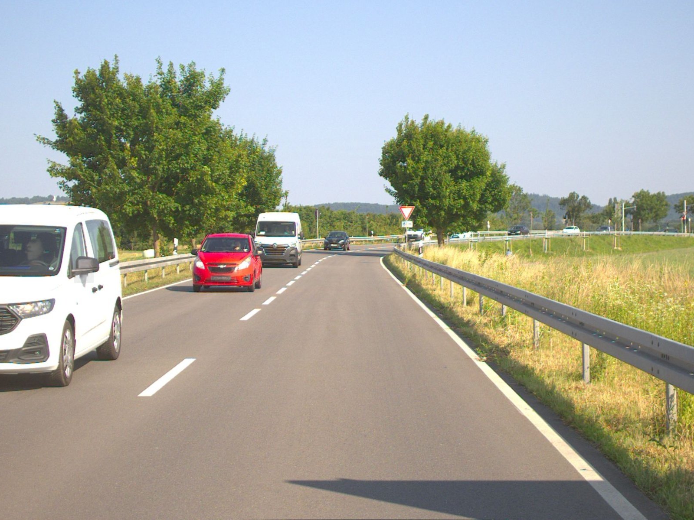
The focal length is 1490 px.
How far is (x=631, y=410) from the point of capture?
39.7ft

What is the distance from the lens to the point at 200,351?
61.7ft

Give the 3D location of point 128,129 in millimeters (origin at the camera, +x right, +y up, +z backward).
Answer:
(-9791, 5817, -66708)

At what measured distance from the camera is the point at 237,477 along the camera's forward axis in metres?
9.33

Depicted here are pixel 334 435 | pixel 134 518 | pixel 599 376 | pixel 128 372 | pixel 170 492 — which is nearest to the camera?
pixel 134 518

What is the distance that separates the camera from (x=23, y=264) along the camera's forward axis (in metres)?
16.9

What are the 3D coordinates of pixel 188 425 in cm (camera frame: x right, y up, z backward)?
(-124, -129, -1163)

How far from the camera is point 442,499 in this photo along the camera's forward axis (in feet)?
28.0

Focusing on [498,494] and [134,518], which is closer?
[134,518]

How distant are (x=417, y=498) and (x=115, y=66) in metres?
60.6

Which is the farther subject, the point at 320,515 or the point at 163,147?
the point at 163,147

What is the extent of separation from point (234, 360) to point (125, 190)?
50405 millimetres

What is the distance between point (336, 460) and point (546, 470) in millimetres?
1391

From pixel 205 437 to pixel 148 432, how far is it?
0.49 metres

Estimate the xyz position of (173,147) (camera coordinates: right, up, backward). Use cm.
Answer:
(-777, 498, -6653)

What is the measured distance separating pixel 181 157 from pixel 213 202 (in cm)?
250

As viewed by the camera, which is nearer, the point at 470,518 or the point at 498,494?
the point at 470,518

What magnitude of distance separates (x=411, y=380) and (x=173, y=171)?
5370 cm

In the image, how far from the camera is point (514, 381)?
15.4 meters

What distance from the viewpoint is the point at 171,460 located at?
10030 millimetres

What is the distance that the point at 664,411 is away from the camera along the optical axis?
1189 centimetres

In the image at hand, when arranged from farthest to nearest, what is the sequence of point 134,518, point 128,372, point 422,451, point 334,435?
point 128,372 → point 334,435 → point 422,451 → point 134,518

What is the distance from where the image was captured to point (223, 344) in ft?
64.3
